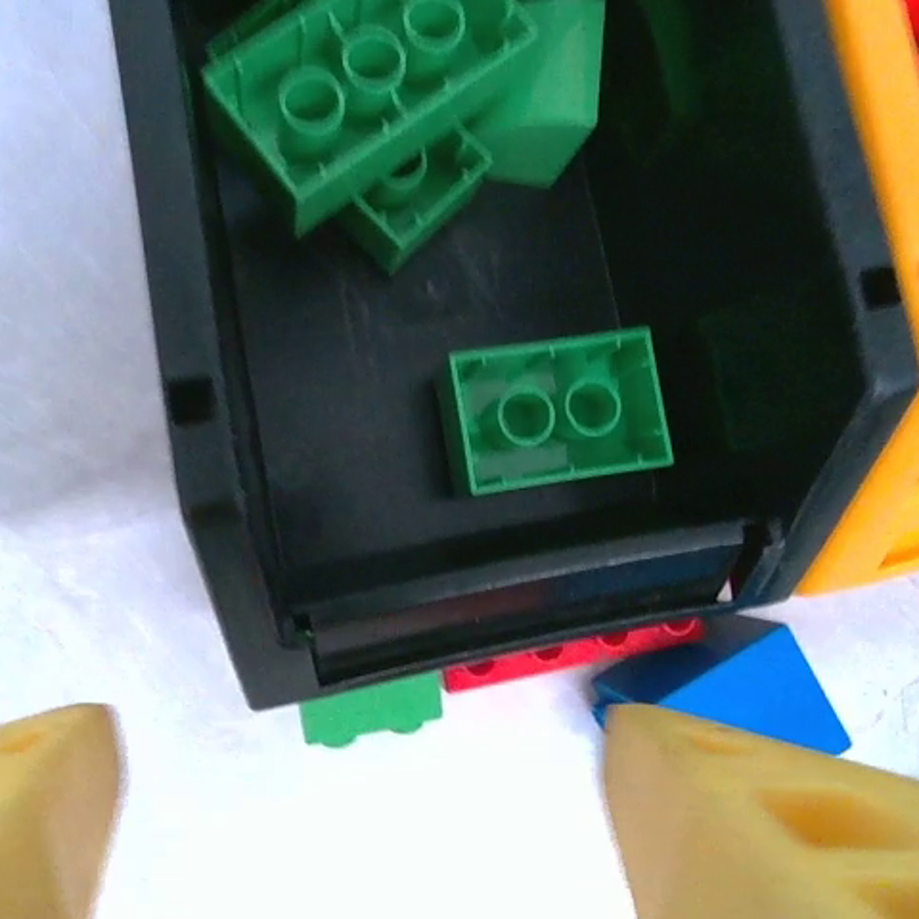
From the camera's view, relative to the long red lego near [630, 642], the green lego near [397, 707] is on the left.
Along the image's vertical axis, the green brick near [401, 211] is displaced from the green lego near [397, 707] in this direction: up.
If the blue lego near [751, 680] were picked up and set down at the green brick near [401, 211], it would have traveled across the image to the left.
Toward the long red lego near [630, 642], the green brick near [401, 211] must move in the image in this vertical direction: down.
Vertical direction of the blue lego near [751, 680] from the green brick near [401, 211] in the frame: down
